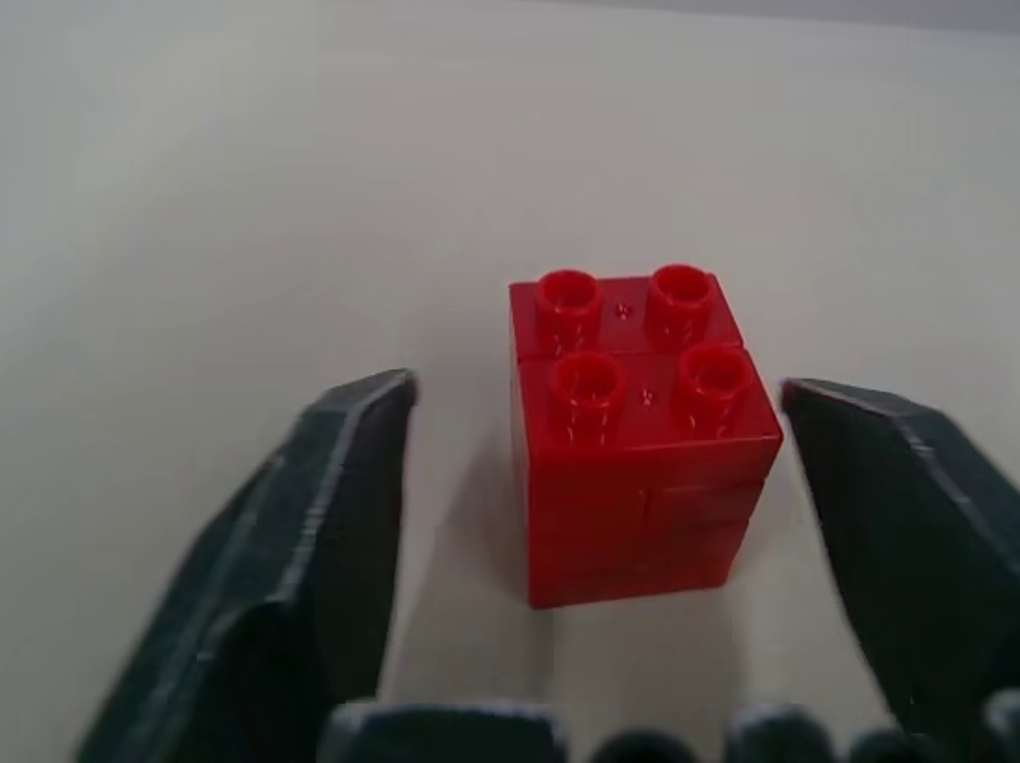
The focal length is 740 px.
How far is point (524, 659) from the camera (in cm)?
10.4
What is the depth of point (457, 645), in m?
0.11
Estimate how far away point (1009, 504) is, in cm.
6.5
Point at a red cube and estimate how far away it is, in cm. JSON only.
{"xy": [638, 427], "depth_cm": 8.8}
